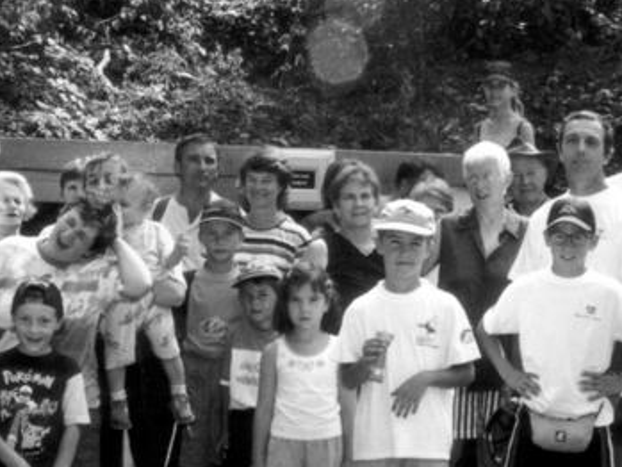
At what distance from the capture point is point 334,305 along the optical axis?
548 cm

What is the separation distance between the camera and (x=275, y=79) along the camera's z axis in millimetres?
10635

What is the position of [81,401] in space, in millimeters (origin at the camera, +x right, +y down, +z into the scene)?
(-883, 646, 4847)

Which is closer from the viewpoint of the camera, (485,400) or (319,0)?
(485,400)

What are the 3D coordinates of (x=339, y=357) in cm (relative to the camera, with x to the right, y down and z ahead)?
(11, 49, 502)

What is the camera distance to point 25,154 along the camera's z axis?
303 inches

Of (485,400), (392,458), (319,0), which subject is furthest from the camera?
(319,0)

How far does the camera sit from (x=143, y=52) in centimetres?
1046

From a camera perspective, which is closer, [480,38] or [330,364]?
[330,364]

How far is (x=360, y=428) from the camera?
16.3 ft

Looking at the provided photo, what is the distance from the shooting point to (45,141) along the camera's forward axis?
25.3 ft

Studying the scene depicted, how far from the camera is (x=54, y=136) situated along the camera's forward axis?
8.72 meters

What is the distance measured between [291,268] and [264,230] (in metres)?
0.45

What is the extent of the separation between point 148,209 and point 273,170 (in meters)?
0.58

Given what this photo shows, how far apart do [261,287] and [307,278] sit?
0.96ft

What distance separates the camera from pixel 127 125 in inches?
368

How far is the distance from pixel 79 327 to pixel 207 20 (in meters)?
6.53

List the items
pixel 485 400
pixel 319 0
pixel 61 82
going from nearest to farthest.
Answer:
pixel 485 400 < pixel 61 82 < pixel 319 0

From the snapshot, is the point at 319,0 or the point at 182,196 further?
the point at 319,0

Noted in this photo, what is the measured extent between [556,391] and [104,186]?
1984 millimetres

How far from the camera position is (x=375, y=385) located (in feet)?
16.2

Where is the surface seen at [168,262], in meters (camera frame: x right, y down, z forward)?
(-0.60, 0.12, 5.35)

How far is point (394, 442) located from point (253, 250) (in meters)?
1.16
